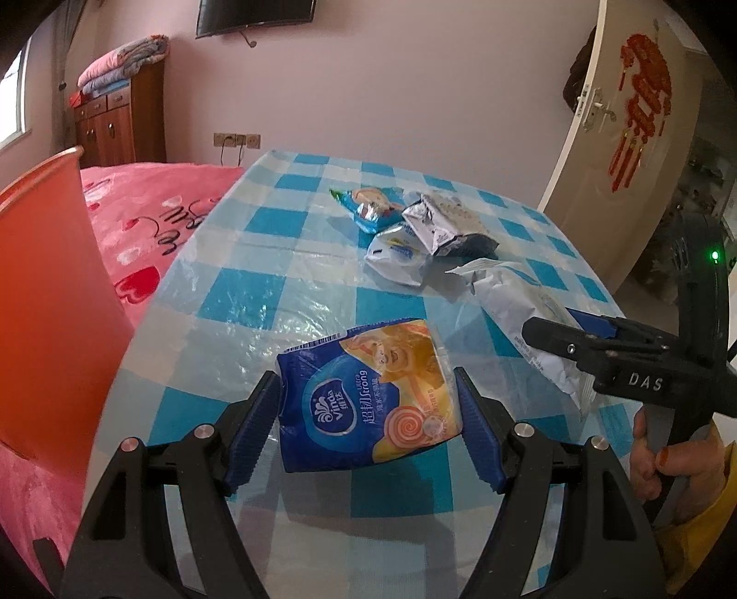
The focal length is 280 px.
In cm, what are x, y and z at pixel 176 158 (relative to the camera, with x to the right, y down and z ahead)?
(-131.5, -99.5, 147.1)

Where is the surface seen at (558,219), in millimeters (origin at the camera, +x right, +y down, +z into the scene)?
(874, -367, 1013)

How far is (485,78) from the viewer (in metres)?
0.957

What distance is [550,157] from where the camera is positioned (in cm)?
116.0

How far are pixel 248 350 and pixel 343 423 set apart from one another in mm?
94

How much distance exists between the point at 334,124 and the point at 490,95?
2.692 ft

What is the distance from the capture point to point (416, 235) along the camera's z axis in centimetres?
26.3

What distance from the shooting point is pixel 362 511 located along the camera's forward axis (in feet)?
0.368

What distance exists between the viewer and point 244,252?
0.229 metres

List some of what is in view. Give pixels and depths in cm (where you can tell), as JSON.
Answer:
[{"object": "blue tissue pack", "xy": [368, 398], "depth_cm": 10.3}, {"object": "bed", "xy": [152, 216], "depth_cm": 44.3}, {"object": "table", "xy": [295, 240], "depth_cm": 25.6}, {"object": "desk", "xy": [258, 295], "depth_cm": 19.9}, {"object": "socket", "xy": [232, 141], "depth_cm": 138.2}, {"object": "orange bin", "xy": [46, 295]}]

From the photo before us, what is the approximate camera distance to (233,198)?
289 millimetres

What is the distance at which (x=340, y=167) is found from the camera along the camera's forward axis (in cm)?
42.2

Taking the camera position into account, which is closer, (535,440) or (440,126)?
(535,440)

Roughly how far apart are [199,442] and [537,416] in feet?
0.686

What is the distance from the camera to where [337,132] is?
1.298 metres

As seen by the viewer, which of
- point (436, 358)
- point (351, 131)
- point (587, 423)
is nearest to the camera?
point (436, 358)

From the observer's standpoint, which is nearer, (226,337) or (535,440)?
(535,440)

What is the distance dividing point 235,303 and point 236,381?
63mm
